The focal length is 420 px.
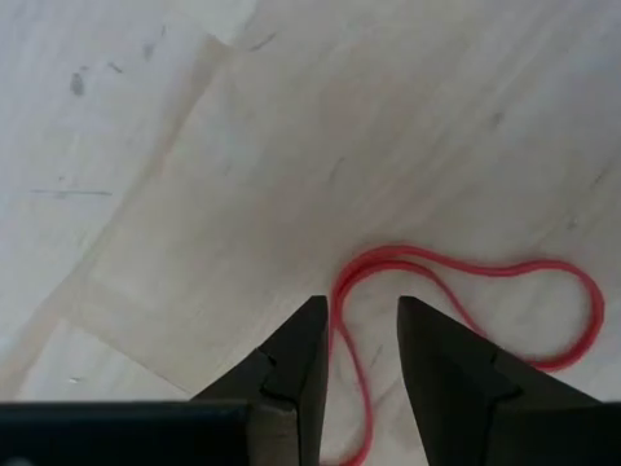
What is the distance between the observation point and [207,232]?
121 mm

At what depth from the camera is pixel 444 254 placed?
11.9 cm

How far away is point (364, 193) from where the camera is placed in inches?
4.53

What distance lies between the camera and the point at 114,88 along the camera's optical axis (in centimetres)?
11.0

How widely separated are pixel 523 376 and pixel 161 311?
10.4 centimetres

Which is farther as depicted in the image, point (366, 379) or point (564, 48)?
point (366, 379)

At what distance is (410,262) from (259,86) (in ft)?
0.209

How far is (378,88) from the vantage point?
0.106 meters

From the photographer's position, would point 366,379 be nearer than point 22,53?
No

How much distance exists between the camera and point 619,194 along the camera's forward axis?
0.363 feet

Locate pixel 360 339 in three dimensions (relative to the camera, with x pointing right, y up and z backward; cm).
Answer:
(1.6, -3.3, -12.9)

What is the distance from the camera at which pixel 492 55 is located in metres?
0.102

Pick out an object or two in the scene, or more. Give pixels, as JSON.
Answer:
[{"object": "thin red rubber band", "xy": [474, 275]}]

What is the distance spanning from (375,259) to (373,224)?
0.011 metres

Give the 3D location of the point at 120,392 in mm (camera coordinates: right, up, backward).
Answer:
(-64, -54, -141)

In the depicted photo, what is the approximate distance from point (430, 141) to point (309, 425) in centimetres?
7.5

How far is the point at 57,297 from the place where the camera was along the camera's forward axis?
13.1 centimetres

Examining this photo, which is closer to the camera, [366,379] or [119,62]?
[119,62]
